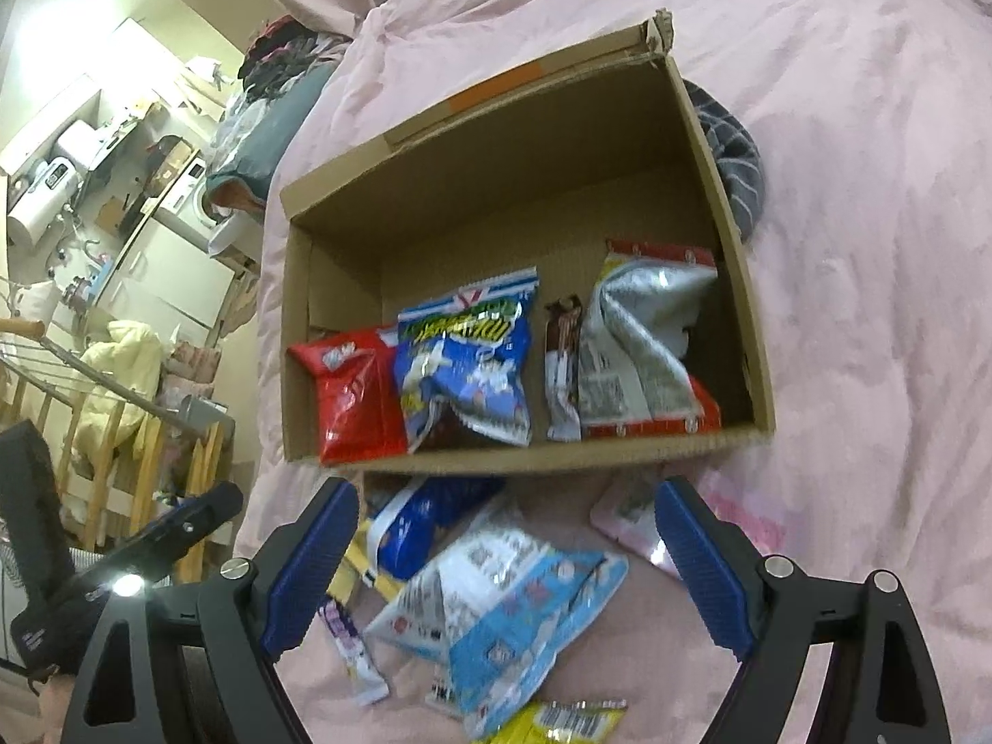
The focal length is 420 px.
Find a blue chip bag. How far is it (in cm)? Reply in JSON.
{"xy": [465, 358], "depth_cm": 24.9}
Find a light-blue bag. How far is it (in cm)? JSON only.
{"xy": [517, 604], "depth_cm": 16.5}
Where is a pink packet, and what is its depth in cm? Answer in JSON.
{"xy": [629, 515], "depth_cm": 21.3}
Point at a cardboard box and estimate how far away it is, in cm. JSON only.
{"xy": [742, 297], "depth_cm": 14.4}
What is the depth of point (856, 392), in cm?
17.3
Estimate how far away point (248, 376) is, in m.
1.684
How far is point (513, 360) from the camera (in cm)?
25.3
